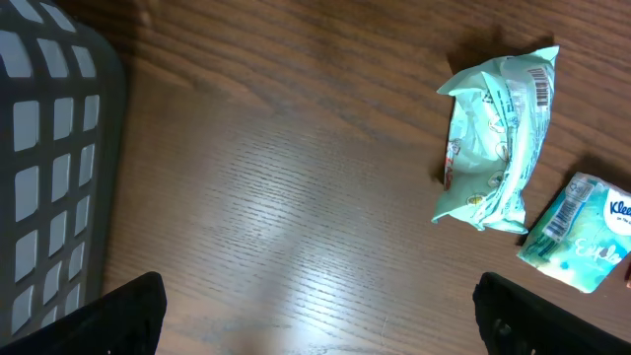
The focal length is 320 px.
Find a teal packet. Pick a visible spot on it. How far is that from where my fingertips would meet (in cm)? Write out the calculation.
Where the fingertips would meet: pixel (314, 291), depth ~ 9.5 cm
Teal packet: pixel (497, 138), depth ~ 19.2 cm
Ahead = object depth - fingertip depth = 19.2 - 9.5 = 9.7 cm
Right of the fingertips ~ 10.9 cm
Down from the fingertips ~ -5.8 cm
Distance = sqrt(ahead**2 + right**2 + down**2) = sqrt(9.7**2 + 10.9**2 + (-5.8)**2) = 15.7 cm
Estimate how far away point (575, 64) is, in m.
0.212
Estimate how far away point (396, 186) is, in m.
0.245
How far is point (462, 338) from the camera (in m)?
0.282
